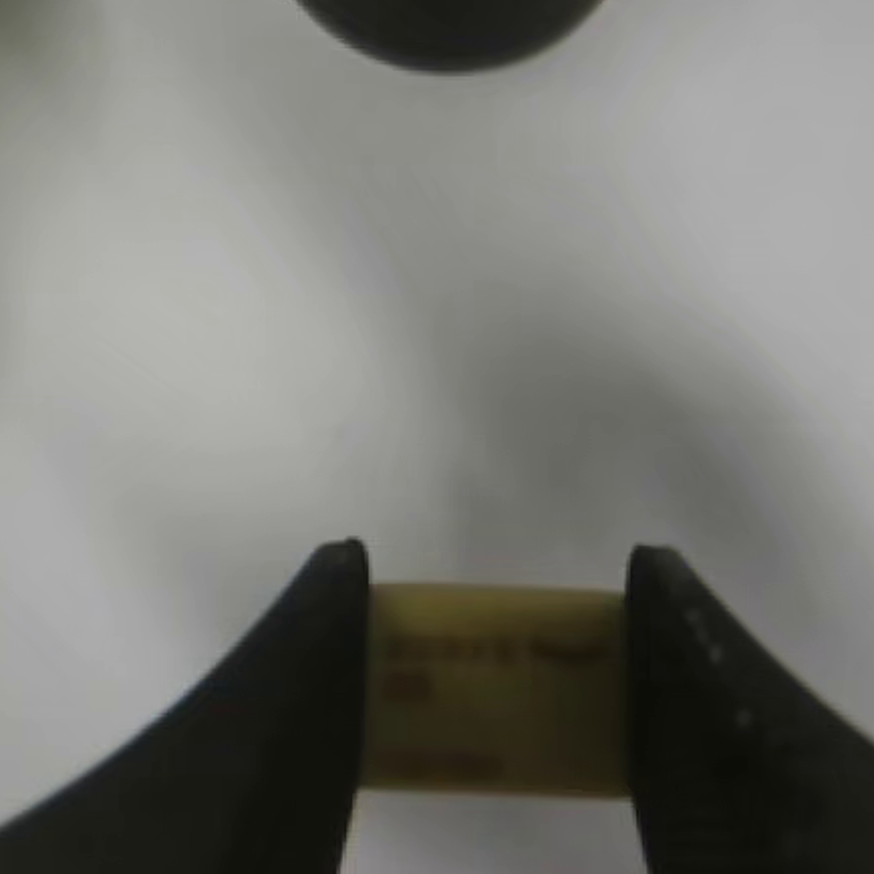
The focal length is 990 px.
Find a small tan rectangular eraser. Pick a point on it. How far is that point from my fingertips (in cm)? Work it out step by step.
Where the fingertips would meet: pixel (495, 645), depth ≈ 12.0 cm
Small tan rectangular eraser: pixel (498, 689), depth ≈ 10.9 cm
Forward = object depth − fingertip depth = 10.9 − 12.0 = -1.1 cm
Right of the fingertips ≈ 0.0 cm
Down from the fingertips ≈ 0.2 cm
Straight-line distance = √(forward² + right² + down²) = √((-1.1)² + 0.0² + 0.2²) = 1.1 cm
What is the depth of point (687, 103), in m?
0.183
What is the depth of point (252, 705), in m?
0.083
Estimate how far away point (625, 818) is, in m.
0.187
